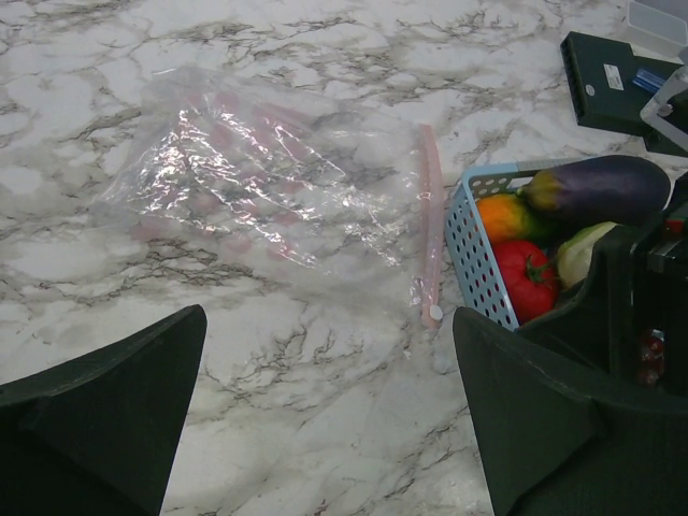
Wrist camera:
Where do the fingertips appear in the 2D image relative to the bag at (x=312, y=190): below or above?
Below.
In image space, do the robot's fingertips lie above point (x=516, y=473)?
Yes.
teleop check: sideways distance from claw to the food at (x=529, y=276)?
17.3 cm right.
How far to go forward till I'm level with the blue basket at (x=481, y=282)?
Approximately 15.8 cm.
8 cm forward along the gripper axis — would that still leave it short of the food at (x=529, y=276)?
Yes.
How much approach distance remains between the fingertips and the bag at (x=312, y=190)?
Approximately 27.6 cm.
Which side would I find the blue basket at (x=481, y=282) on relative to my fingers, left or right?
Right.
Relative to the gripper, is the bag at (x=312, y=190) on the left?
Yes.
